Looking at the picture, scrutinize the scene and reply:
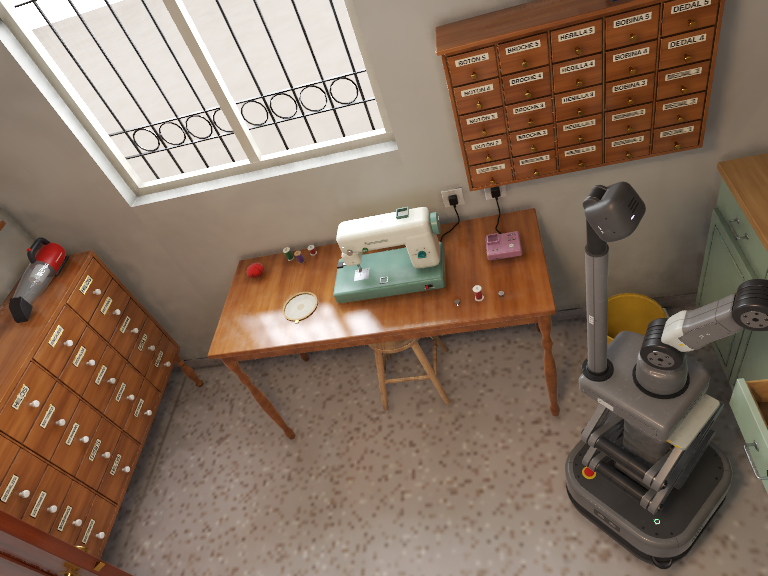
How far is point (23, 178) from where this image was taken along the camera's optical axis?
2.29 metres

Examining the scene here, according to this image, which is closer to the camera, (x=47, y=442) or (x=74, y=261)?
(x=47, y=442)

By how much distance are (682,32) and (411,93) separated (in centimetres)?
83.5

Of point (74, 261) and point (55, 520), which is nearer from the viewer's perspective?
point (55, 520)

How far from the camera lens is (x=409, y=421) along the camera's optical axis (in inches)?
102.40

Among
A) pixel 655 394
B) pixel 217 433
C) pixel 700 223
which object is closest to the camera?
pixel 655 394

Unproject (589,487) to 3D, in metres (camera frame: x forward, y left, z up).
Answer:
(1.941, -0.730, -0.708)

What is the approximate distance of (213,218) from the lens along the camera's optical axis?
239.2cm

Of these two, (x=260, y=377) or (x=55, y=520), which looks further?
(x=260, y=377)

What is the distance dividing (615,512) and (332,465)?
1244 mm

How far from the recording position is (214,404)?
9.885ft

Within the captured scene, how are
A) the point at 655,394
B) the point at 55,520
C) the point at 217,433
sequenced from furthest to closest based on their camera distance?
the point at 217,433 → the point at 55,520 → the point at 655,394

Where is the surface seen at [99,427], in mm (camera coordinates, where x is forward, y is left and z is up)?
(2323, 1209, -593)

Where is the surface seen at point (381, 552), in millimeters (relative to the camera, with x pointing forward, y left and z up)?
(2230, 10, -1079)

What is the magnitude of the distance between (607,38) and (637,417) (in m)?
1.08

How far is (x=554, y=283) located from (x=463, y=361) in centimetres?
58.7

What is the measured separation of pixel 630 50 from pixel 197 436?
2.61 m

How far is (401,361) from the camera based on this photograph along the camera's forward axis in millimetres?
2852

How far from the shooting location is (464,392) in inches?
103.27

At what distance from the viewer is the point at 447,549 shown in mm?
2167

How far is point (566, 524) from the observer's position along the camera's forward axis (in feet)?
6.91

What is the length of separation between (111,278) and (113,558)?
1307 millimetres

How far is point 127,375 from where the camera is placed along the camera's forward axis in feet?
8.29
